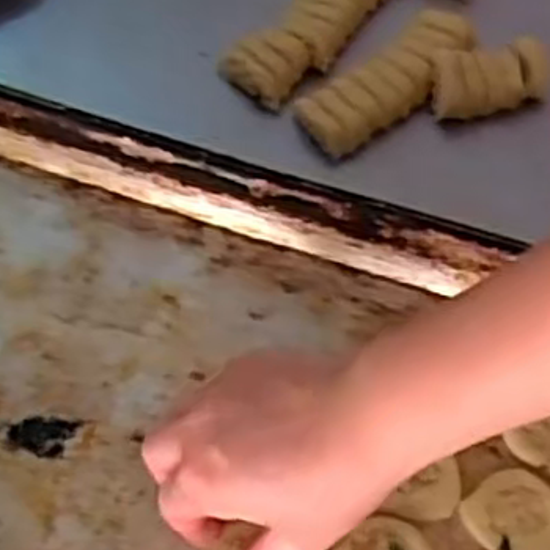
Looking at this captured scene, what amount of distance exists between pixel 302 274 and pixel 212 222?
0.200 ft

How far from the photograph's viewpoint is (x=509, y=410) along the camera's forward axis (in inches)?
16.64

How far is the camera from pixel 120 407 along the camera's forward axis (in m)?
0.571

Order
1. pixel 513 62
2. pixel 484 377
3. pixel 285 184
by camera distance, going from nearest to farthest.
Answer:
pixel 484 377 < pixel 285 184 < pixel 513 62

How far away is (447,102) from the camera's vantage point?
67.3 cm

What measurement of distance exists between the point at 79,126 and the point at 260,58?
0.456 ft

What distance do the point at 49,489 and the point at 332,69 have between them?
1.067 ft

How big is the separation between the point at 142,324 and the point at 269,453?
167 mm

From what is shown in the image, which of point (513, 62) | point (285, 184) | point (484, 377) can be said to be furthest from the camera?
point (513, 62)

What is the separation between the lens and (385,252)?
1.934ft

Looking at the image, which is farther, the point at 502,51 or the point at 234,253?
the point at 502,51

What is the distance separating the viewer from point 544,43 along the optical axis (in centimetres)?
69.1

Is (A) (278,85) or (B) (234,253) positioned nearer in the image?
(B) (234,253)

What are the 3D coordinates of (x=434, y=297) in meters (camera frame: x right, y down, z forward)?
(0.089, 0.013, 0.597)

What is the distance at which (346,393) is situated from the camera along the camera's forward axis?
0.436 m

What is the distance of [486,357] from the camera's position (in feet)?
1.372

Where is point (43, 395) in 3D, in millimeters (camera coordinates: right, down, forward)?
(-123, 64, 573)

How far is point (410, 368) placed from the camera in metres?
0.427

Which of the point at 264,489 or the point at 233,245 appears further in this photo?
the point at 233,245

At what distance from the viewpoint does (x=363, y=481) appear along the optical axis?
44.4cm

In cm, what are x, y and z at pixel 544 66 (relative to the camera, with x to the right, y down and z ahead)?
(17.2, -13.2, 68.2)

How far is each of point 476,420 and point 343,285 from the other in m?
0.186

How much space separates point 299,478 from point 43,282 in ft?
0.737
